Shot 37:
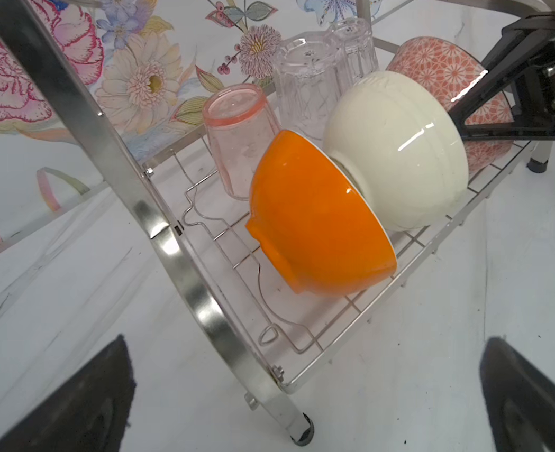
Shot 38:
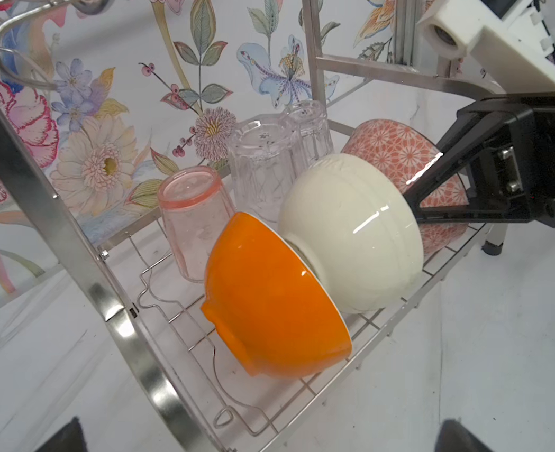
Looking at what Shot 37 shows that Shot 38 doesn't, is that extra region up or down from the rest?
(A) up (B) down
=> B
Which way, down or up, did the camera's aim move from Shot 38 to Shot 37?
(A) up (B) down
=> B
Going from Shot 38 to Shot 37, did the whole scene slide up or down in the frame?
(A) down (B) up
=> B
